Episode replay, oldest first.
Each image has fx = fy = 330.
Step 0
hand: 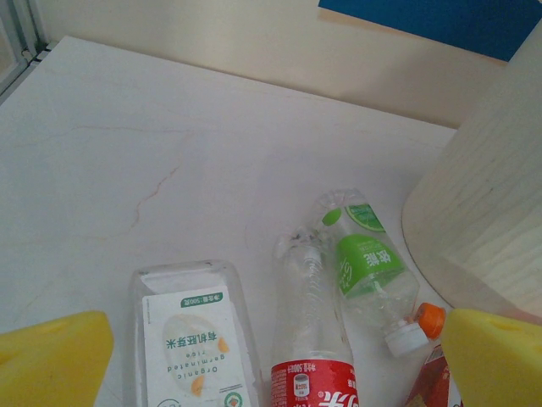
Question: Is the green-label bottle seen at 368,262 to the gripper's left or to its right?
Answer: right

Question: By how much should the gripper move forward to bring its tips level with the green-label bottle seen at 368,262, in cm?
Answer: 17.3 centimeters

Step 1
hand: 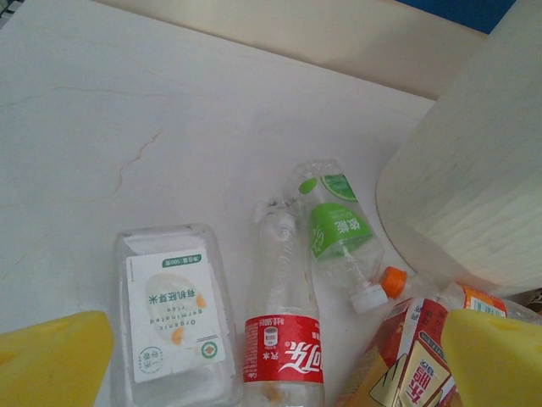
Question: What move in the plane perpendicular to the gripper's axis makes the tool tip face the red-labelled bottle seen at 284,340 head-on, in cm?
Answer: right 0.7 centimeters and down 12.7 centimeters

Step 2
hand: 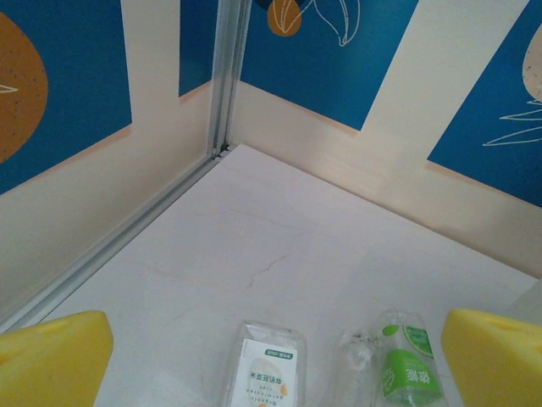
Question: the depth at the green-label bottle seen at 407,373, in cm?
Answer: 36.5 centimeters

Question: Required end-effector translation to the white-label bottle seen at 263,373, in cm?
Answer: left 1.2 centimeters, down 23.0 centimeters and forward 15.9 centimeters

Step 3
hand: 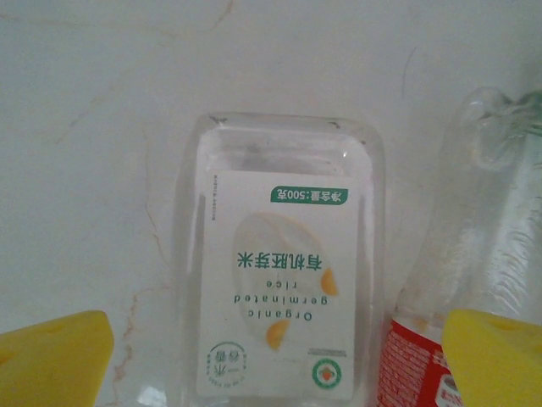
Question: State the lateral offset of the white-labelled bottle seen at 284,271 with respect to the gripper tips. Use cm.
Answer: right 0.3 centimeters

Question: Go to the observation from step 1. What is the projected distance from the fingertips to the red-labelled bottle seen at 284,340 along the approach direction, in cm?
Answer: 10.9 centimeters

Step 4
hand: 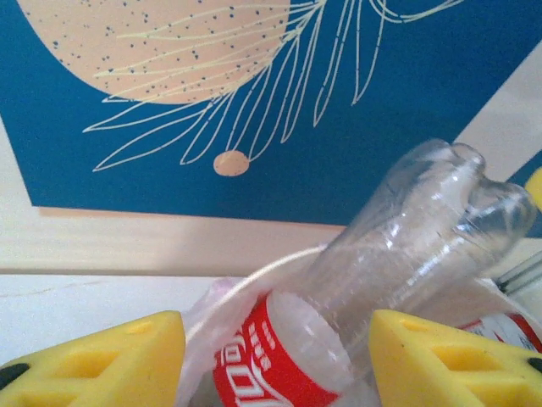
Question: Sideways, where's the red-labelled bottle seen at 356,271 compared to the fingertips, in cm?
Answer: right 3.6 centimeters

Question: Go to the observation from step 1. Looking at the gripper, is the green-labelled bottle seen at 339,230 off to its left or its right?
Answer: right

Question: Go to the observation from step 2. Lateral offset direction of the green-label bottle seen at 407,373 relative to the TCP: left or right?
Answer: right

